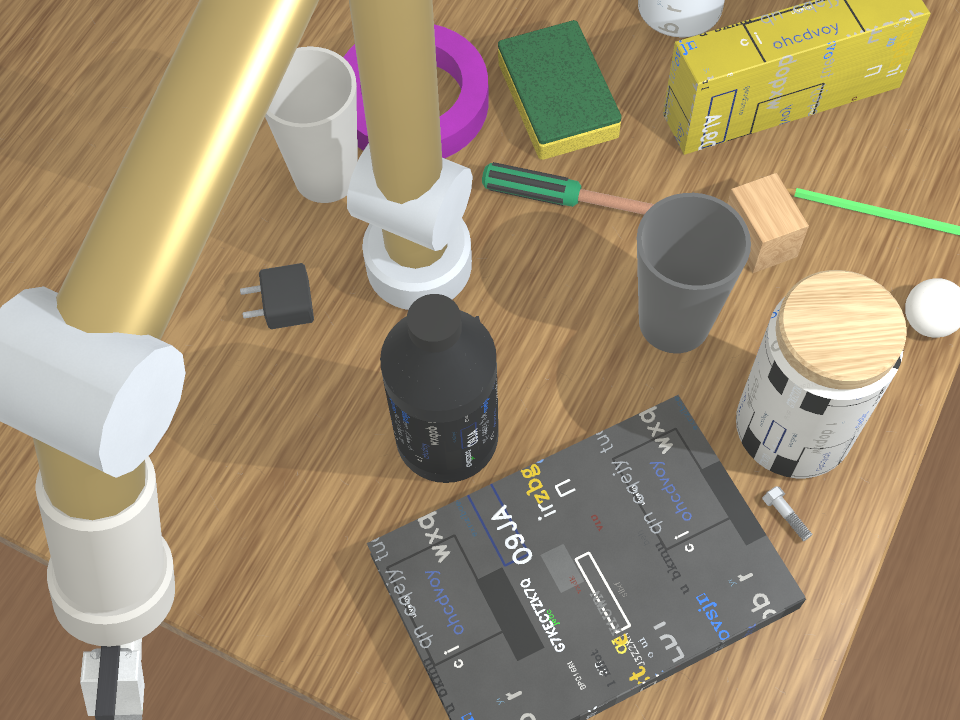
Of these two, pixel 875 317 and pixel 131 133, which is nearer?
pixel 875 317

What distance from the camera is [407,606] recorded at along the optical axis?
800 mm

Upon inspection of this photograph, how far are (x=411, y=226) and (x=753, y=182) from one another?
24.8 centimetres

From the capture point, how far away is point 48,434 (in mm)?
507

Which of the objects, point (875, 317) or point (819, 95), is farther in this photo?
point (819, 95)

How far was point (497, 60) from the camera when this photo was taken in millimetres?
1011

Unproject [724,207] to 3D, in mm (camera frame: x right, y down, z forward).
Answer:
(153, -95, 823)

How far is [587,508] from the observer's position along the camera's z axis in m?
0.825

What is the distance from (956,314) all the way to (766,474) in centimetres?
16.5

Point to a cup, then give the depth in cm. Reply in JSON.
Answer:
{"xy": [323, 142], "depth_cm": 88.0}

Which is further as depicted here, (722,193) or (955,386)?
(955,386)

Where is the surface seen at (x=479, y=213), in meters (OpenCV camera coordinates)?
(0.000, -0.106, 0.950)

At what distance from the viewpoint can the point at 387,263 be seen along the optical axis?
2.928 ft

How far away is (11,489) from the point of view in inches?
33.98

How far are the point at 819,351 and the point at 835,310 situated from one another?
1.12 inches

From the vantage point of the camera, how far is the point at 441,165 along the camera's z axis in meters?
0.818

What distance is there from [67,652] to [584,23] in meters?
1.180

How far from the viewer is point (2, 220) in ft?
3.138
